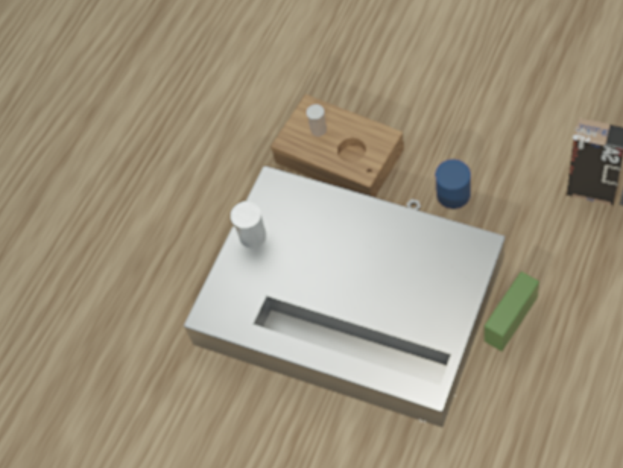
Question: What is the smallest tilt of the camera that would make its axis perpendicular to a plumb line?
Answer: about 60 degrees

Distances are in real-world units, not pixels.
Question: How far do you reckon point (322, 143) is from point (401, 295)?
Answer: about 16cm

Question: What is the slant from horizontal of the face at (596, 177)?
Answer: about 90 degrees

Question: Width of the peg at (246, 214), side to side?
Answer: about 2cm

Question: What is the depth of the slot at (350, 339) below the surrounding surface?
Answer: about 3cm

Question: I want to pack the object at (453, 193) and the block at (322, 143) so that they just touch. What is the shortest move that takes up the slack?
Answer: about 4cm

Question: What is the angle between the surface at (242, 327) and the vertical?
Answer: about 90 degrees

